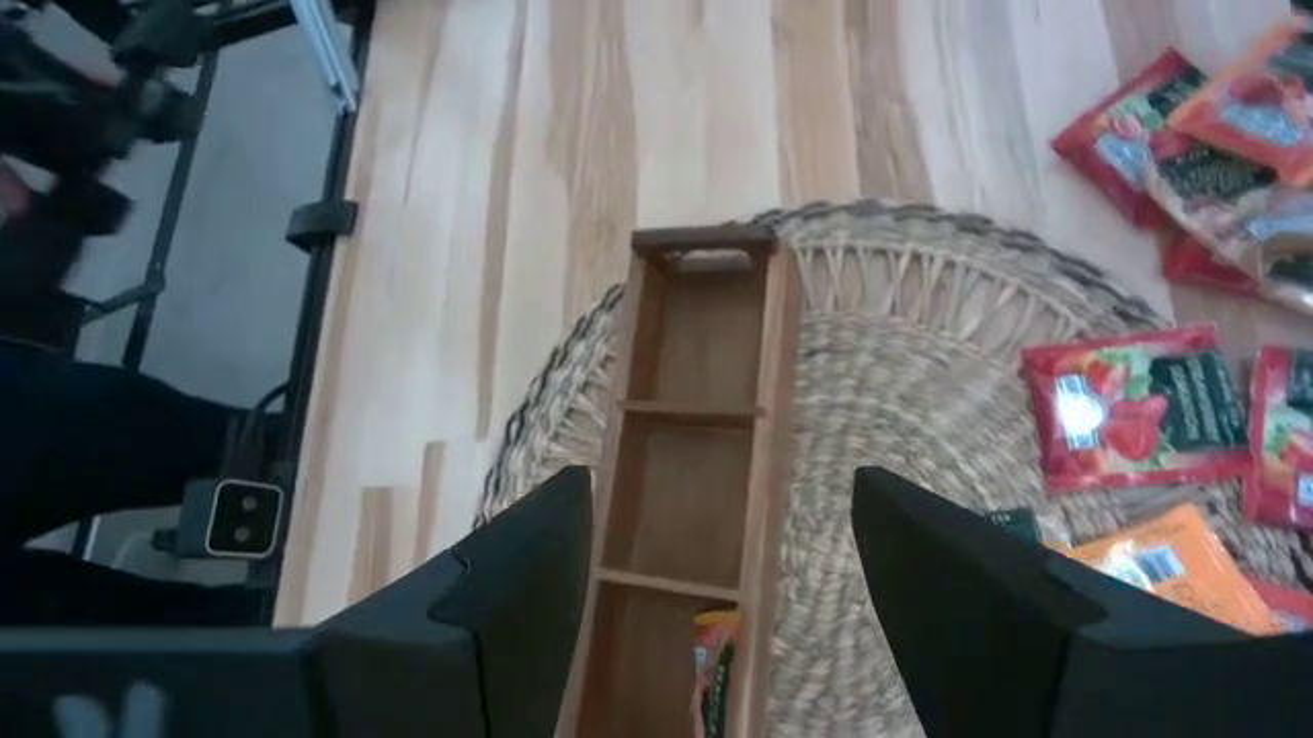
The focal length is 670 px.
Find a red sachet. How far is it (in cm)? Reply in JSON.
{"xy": [1133, 392], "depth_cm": 28.9}
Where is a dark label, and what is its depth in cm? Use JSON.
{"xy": [1186, 378], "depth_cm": 28.5}
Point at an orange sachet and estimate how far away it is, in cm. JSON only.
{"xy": [1164, 554], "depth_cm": 26.4}
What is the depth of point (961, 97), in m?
0.36
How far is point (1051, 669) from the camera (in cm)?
6.0
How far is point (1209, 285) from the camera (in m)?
0.30
